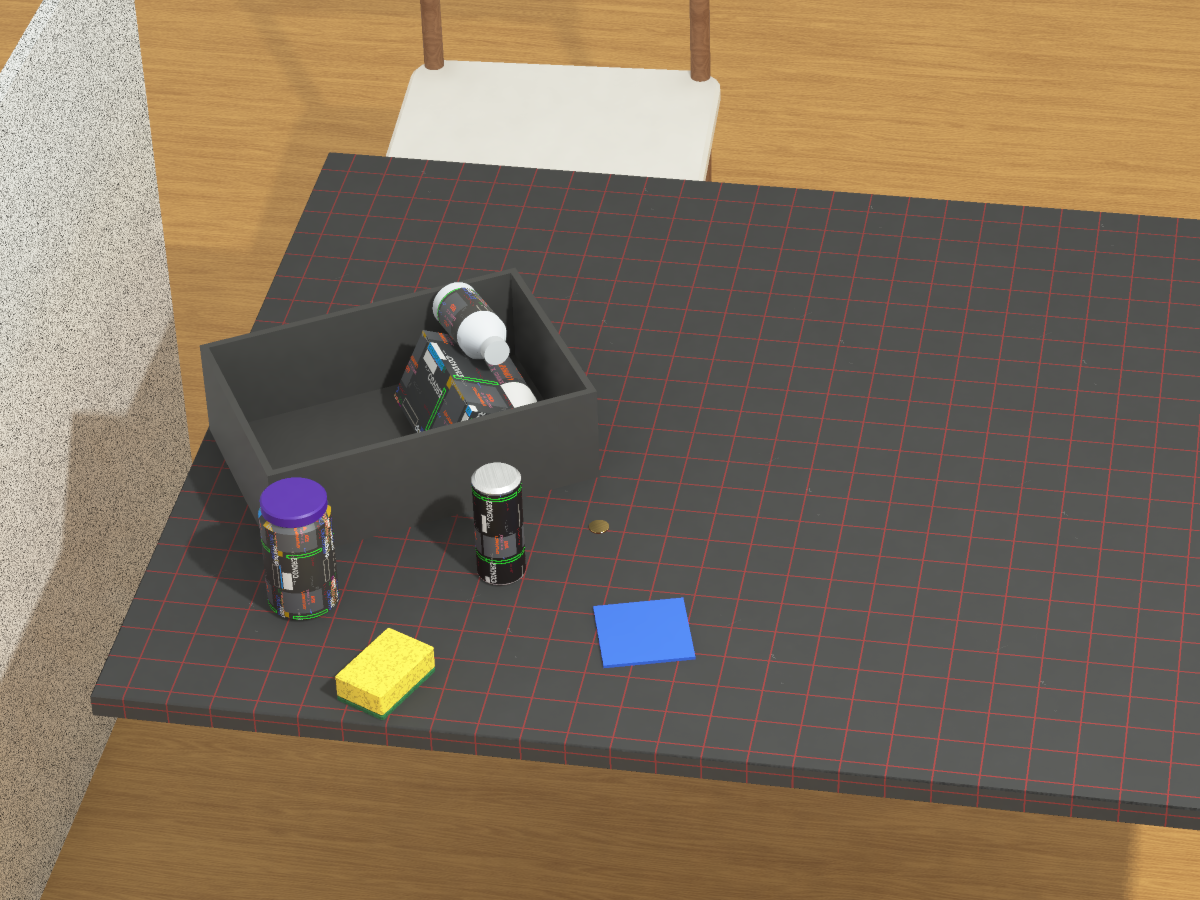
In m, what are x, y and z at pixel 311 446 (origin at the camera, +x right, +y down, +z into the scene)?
(-0.329, -0.004, 4.089)

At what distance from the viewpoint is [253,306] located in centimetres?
543.7

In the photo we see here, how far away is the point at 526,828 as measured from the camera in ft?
14.842

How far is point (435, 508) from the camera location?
13.031 feet

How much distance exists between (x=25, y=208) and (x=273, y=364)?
35.2cm

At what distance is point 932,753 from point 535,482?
602mm

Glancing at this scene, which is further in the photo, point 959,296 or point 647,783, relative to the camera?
point 647,783

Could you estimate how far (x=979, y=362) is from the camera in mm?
4184

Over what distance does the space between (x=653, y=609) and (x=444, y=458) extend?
29.4 cm

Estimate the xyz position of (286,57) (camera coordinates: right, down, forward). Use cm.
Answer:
(-52.4, -65.6, 600.2)

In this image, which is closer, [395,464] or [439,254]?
[395,464]

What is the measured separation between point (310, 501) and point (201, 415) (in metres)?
1.470

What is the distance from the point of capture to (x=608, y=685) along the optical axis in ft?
12.324

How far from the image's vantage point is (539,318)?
407.8 centimetres

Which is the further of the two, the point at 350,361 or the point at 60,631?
the point at 60,631

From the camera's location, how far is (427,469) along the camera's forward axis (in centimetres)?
393.6

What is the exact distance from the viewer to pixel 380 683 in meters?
3.717
